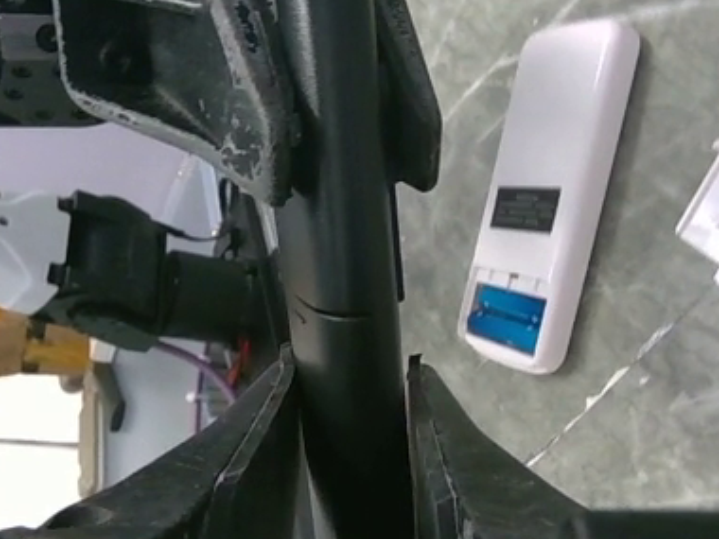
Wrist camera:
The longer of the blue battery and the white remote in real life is the white remote.
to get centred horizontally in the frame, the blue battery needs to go left.
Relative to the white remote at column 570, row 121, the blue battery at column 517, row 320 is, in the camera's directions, 1.7 centimetres left, 7.4 centimetres down and 1.2 centimetres forward.
